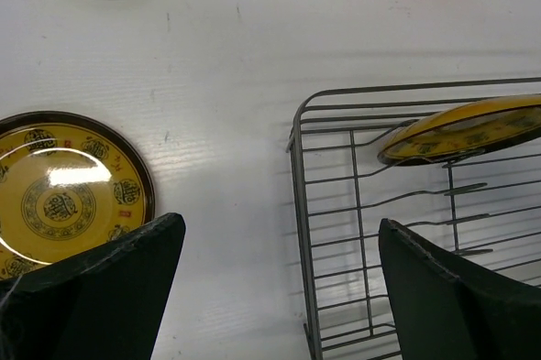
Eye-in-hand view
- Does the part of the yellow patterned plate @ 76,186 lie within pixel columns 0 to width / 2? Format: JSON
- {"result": "yes"}
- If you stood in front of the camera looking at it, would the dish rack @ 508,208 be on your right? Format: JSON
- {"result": "no"}
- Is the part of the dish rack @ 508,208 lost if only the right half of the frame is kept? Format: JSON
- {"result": "no"}
